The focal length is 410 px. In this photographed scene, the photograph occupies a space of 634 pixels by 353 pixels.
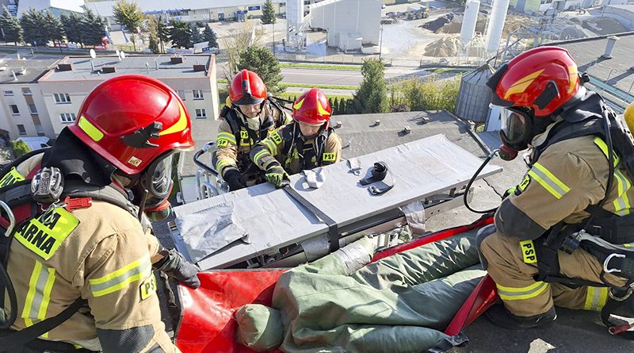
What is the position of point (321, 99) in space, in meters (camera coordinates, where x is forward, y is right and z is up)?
(5.26, 0.06, 0.99)

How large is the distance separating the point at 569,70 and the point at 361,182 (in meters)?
2.11

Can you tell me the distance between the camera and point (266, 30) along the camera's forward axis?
56594mm

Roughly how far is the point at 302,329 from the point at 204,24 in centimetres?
6015

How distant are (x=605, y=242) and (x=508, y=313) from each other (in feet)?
3.00

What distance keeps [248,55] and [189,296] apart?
28590 mm

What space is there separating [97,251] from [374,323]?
1.85 meters

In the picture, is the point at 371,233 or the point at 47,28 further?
the point at 47,28

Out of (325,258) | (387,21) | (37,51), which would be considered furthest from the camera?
(387,21)

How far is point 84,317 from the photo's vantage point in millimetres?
2207

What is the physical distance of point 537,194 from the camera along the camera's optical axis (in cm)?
278

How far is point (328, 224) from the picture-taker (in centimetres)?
367

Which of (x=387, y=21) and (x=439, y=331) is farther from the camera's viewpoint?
(x=387, y=21)

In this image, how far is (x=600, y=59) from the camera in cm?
2286

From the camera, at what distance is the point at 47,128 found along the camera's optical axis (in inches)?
1157

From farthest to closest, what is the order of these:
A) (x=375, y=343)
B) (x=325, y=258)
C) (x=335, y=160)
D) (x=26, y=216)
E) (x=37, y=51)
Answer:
(x=37, y=51), (x=335, y=160), (x=325, y=258), (x=375, y=343), (x=26, y=216)

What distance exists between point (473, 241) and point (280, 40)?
5199cm

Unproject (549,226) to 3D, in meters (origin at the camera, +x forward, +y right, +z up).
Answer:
(2.83, 1.61, -0.35)

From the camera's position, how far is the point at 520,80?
308cm

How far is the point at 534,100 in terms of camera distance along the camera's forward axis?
3074mm

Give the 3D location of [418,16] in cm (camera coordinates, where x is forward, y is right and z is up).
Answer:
(6669, 1651, 2616)

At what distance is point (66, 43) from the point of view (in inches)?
1778

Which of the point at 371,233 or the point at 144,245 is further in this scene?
the point at 371,233
